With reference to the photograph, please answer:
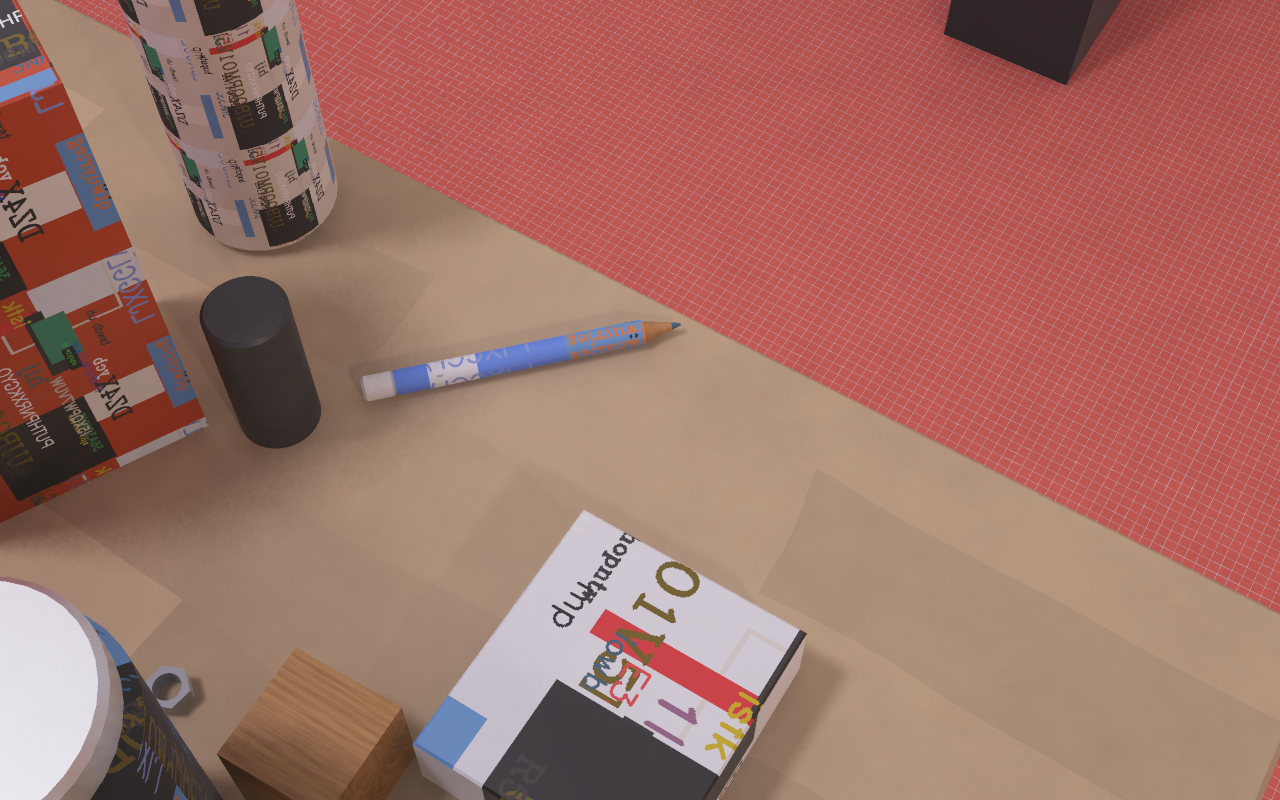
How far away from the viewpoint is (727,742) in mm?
447

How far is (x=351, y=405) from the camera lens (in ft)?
1.777

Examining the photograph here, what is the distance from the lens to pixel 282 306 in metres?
0.488

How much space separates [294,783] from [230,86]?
0.722ft

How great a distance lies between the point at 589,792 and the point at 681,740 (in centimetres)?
3.0

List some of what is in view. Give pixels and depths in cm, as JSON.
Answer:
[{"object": "block", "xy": [318, 738], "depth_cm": 43.9}, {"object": "cylinder", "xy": [261, 360], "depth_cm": 48.8}]

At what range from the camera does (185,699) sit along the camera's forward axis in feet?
1.569

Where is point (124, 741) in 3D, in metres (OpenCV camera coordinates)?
(-0.115, 0.076, 0.351)

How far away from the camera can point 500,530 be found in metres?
0.516

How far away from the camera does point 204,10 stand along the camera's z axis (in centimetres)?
47.6

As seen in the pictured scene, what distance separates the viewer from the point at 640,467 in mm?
529

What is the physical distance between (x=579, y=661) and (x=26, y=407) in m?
0.186

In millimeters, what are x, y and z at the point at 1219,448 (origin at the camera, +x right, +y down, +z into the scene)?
(565, 47, 1539)

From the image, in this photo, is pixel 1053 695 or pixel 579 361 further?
pixel 579 361

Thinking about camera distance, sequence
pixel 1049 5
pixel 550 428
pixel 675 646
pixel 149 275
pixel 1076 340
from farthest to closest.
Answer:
pixel 1049 5 > pixel 1076 340 > pixel 149 275 > pixel 550 428 > pixel 675 646

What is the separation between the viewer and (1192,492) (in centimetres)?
151.2

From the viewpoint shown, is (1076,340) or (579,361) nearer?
(579,361)

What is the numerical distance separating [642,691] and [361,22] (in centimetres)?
152.6
